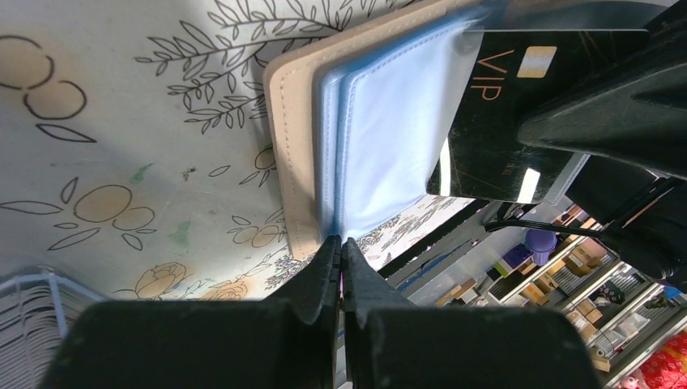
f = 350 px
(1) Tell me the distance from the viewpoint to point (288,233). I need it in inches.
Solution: 5.3
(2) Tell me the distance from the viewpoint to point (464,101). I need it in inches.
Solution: 5.0
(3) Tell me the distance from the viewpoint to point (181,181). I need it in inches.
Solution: 3.6
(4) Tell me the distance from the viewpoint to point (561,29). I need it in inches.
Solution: 4.1
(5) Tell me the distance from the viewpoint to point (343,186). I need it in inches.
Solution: 4.7
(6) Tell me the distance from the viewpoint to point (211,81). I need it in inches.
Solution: 3.0
